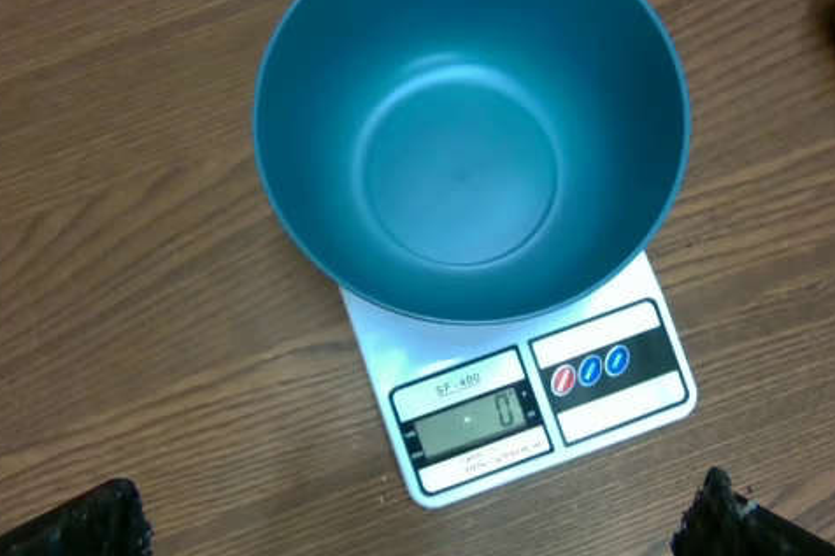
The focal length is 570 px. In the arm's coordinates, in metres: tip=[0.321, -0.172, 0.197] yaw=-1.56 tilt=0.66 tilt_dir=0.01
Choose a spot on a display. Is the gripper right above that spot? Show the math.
Display: pixel (471, 423)
Spot straight below the gripper: (422, 459)
Offset right in the image ~ 0.024 m
Offset up in the image ~ 0.017 m
Image right, in the arm's axes = (cos(yaw), sin(yaw)) = (cos(-1.56), sin(-1.56)) = (0.011, -1.000)
Image up, in the arm's axes = (-sin(yaw), cos(yaw)) = (1.000, 0.011)
Move = offset right * image right + offset up * image up = 0.024 * (0.011, -1.000) + 0.017 * (1.000, 0.011) = (0.017, -0.024) m
Target = tip + move = (0.321, -0.172) + (0.017, -0.024) = (0.338, -0.196) m
Distance to move = sqrt(0.017**2 + (-0.024)**2) = 0.029 m
Lined up (within 0.02 m)? 0.029 >= 0.02, so no
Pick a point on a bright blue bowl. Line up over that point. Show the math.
Bright blue bowl: pixel (476, 116)
Spot straight below the gripper: (422, 459)
Offset right in the image ~ 0.026 m
Offset up in the image ~ 0.169 m
Image right, in the arm's axes = (cos(yaw), sin(yaw)) = (cos(-1.56), sin(-1.56)) = (0.011, -1.000)
Image up, in the arm's axes = (-sin(yaw), cos(yaw)) = (1.000, 0.011)
Move = offset right * image right + offset up * image up = 0.026 * (0.011, -1.000) + 0.169 * (1.000, 0.011) = (0.169, -0.024) m
Target = tip + move = (0.321, -0.172) + (0.169, -0.024) = (0.490, -0.196) m
Distance to move = sqrt(0.169**2 + (-0.024)**2) = 0.171 m
Lined up to begin with (within 0.02 m)? 0.171 >= 0.02, so no
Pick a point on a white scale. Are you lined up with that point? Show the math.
White scale: pixel (511, 397)
Spot straight below the gripper: (422, 459)
Offset right in the image ~ 0.044 m
Offset up in the image ~ 0.031 m
Image right, in the arm's axes = (cos(yaw), sin(yaw)) = (cos(-1.56), sin(-1.56)) = (0.011, -1.000)
Image up, in the arm's axes = (-sin(yaw), cos(yaw)) = (1.000, 0.011)
Move = offset right * image right + offset up * image up = 0.044 * (0.011, -1.000) + 0.031 * (1.000, 0.011) = (0.031, -0.044) m
Target = tip + move = (0.321, -0.172) + (0.031, -0.044) = (0.352, -0.216) m
Distance to move = sqrt(0.031**2 + (-0.044)**2) = 0.054 m
Lined up (within 0.02 m)? 0.054 >= 0.02, so no
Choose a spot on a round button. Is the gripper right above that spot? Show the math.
Round button: pixel (620, 353)
Spot straight below the gripper: (422, 459)
Offset right in the image ~ 0.099 m
Offset up in the image ~ 0.052 m
Image right, in the arm's axes = (cos(yaw), sin(yaw)) = (cos(-1.56), sin(-1.56)) = (0.011, -1.000)
Image up, in the arm's axes = (-sin(yaw), cos(yaw)) = (1.000, 0.011)
Move = offset right * image right + offset up * image up = 0.099 * (0.011, -1.000) + 0.052 * (1.000, 0.011) = (0.053, -0.098) m
Target = tip + move = (0.321, -0.172) + (0.053, -0.098) = (0.374, -0.270) m
Distance to move = sqrt(0.053**2 + (-0.098)**2) = 0.111 m
Lined up (within 0.02 m)? 0.111 >= 0.02, so no
